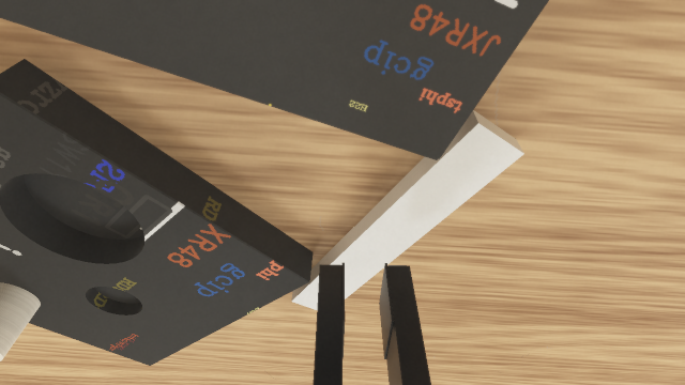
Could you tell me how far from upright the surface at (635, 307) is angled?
Approximately 90°.
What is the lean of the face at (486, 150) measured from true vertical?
Approximately 90°.
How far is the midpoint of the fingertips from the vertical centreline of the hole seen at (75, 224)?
Approximately 111 mm.
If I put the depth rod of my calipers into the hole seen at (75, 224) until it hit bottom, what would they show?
Approximately 14 mm.
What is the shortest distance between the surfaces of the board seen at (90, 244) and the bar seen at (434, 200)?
Approximately 6 mm.
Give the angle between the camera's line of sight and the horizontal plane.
Approximately 47°.
